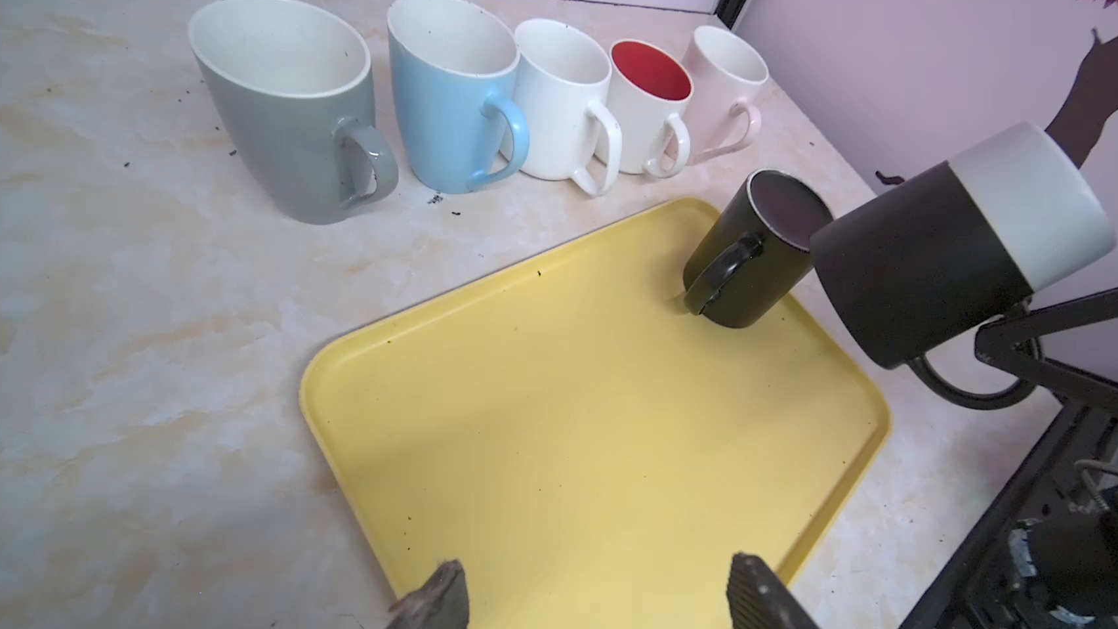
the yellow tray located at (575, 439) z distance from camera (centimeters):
29
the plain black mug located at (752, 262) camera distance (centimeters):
31
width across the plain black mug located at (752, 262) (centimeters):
7
